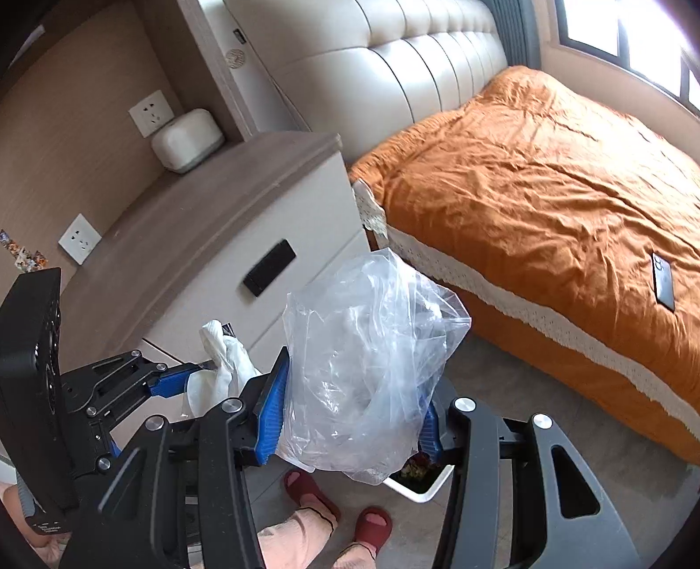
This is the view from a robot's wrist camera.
point (543, 100) distance from lens	78.7 cm.
line length the white bin at (420, 484) to the bed at (548, 175)	83.1 cm.
camera-to-white bin at (420, 484) distance	45.2 cm.
range offset the grey floor at (548, 387) behind point (347, 389)	60.8 cm.
the bed at (548, 175) z-depth	54.8 cm.
